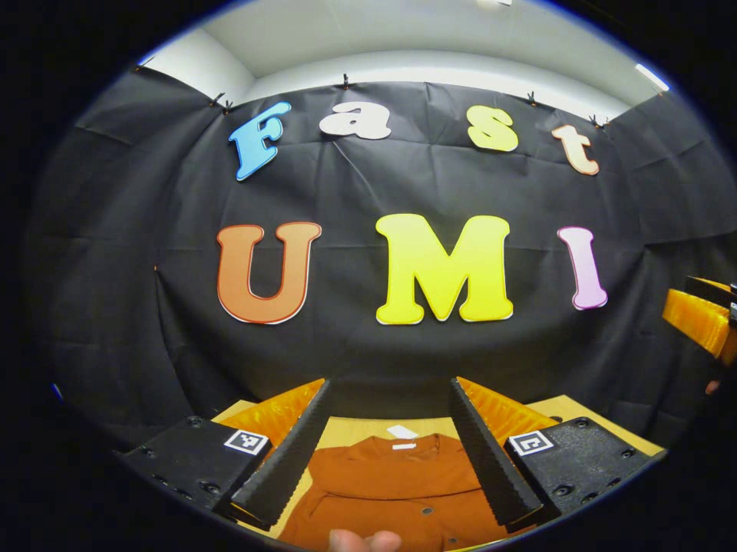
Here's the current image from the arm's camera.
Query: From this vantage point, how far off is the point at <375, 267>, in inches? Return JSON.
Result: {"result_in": 22.4}
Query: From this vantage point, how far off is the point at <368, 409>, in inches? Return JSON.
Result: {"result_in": 22.9}
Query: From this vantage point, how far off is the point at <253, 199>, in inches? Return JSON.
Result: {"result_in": 24.0}
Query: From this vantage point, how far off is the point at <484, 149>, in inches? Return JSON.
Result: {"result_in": 22.1}
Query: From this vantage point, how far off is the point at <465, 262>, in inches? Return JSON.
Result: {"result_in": 21.5}
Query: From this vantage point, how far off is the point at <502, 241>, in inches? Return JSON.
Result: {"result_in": 21.1}
